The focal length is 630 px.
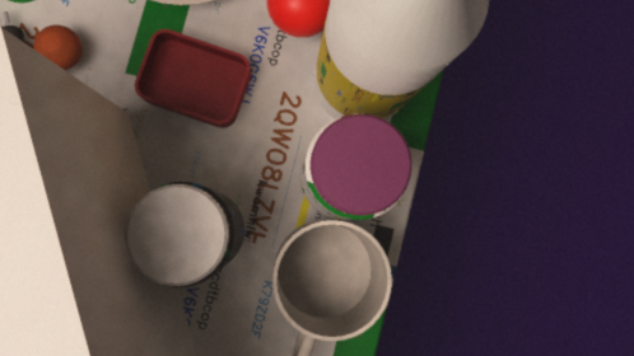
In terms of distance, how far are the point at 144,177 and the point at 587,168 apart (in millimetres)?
1229

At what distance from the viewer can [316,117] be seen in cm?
57.9

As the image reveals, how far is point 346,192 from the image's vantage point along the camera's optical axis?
428 mm

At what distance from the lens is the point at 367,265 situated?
56.9 cm

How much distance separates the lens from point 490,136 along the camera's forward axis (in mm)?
1486

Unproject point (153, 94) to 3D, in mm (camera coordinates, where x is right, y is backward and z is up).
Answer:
(-148, -569, 76)

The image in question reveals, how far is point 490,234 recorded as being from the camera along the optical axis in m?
1.471

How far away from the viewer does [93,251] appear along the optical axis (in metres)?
0.354

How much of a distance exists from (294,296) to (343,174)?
0.582 ft

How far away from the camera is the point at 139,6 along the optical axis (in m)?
0.576

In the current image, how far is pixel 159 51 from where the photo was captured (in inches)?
22.49

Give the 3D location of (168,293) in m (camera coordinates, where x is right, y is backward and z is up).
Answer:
(-0.122, -0.518, -0.094)

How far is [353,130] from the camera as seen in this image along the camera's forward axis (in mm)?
431

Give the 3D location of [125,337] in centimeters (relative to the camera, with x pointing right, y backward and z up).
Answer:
(-11.1, -36.7, -9.2)
